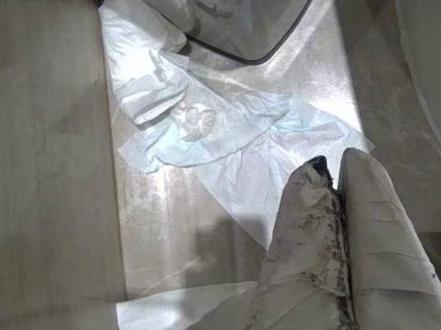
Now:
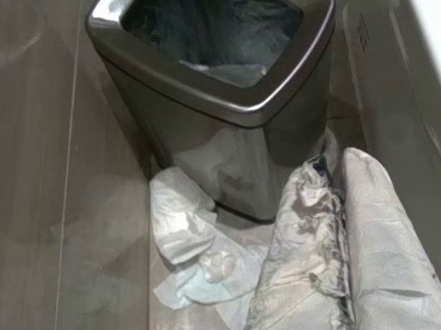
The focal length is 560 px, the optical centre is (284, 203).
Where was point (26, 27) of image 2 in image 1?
out of view
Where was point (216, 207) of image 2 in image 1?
[188, 42]
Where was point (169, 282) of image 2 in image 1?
[137, 141]
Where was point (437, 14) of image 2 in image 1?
out of view
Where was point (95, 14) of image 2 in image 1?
out of view
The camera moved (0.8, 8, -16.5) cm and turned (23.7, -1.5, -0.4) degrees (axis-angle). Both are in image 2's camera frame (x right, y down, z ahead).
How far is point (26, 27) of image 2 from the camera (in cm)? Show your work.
Match in image 1: out of view, so can't triangulate
Estimated depth ≈ 49.2 cm
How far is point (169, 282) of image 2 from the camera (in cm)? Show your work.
Match in image 1: (137, 141)
Lens distortion: small
Without the rotation = (137, 141) rotated by (-23.7, 1.5, 0.4) degrees = (147, 377)
Parallax in y = 377 − 282 = 95 px
Pixels from centre = 377 − 203 = 174 px
Depth = (focal length × move down − pixels from centre × move ahead) ÷ parallax = (560 × 8 − 174 × (-16.5)) ÷ 95 = (4480 − (-2871)) ÷ 95 = 7351 ÷ 95 = 77.4 cm
